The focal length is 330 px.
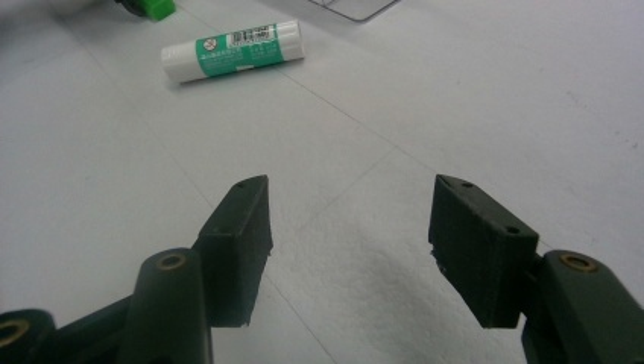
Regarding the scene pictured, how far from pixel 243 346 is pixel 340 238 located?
6.0 cm

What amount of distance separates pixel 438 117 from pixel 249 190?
0.431 ft

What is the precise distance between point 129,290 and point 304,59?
0.18m

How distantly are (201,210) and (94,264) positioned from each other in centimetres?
5.9

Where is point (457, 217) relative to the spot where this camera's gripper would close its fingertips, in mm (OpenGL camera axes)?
(26, -3, 28)

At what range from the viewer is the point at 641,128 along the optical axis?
15.9 centimetres

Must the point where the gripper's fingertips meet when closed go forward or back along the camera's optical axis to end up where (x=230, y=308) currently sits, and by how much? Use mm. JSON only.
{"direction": "back", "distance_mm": 40}

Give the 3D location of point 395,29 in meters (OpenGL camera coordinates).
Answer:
(0.053, 0.109, -0.236)

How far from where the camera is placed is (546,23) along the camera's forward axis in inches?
8.38

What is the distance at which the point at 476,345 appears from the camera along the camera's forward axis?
0.12 meters

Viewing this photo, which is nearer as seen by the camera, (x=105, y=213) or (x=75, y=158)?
(x=105, y=213)

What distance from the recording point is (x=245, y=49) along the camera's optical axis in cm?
21.9

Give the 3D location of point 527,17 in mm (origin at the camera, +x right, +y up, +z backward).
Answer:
(138, 110, -219)

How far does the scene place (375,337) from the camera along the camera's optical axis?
127 millimetres

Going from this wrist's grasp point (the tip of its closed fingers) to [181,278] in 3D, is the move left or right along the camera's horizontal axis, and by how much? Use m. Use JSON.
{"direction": "left", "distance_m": 0.035}

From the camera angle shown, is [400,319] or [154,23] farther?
[154,23]

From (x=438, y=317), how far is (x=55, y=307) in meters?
0.18

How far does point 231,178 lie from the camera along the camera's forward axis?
0.18m

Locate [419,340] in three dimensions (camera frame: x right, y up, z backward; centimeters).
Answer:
(3.7, -6.0, -12.4)

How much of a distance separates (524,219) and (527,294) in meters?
0.09

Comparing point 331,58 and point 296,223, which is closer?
point 296,223

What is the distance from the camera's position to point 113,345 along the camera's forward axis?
0.06 metres

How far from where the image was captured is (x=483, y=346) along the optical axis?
11.9cm

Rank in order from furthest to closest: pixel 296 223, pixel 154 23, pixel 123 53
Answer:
1. pixel 154 23
2. pixel 123 53
3. pixel 296 223

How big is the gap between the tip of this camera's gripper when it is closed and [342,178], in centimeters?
5.9

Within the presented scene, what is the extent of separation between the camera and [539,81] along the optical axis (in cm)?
18.6

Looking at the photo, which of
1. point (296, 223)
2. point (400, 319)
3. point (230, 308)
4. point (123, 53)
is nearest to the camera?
point (230, 308)
